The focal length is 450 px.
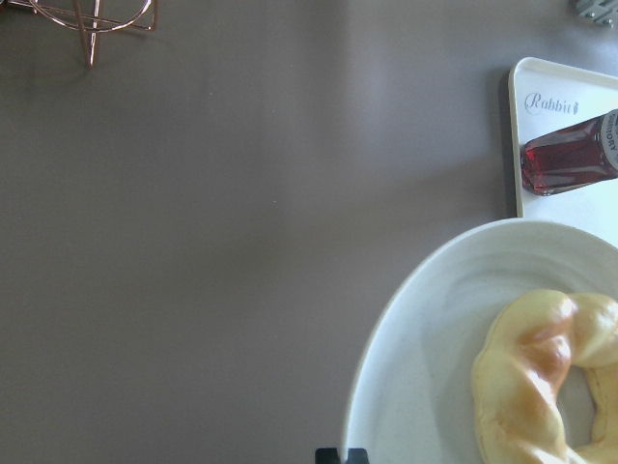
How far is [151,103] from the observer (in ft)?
1.190

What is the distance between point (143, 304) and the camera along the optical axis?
34.1 cm

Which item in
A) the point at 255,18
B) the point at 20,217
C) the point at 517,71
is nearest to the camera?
the point at 20,217

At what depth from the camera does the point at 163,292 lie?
34.7cm

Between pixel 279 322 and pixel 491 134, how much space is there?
303mm

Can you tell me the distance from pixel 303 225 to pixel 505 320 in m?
0.226

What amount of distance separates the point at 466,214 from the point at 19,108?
15.76 inches

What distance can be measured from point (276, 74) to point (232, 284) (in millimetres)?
191

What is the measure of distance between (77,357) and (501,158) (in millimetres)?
439

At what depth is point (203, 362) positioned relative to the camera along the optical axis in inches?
13.78

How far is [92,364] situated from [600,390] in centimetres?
31.3

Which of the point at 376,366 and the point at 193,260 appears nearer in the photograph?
the point at 376,366

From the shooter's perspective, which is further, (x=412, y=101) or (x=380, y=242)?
(x=412, y=101)

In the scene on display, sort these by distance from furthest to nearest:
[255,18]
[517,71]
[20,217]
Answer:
1. [517,71]
2. [255,18]
3. [20,217]

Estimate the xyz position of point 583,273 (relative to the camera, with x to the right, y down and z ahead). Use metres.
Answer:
(0.129, 0.018, 0.211)

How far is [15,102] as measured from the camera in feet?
1.080

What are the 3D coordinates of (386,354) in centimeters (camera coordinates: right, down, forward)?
(3.1, 4.7, 17.8)

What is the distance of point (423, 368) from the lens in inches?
7.22

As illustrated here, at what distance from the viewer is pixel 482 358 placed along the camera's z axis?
0.607 ft

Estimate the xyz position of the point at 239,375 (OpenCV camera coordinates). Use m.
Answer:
(-0.055, 0.112, 0.358)

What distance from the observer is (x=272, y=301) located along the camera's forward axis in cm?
37.5

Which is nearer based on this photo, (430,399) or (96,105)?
(430,399)

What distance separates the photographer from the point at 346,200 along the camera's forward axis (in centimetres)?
41.1
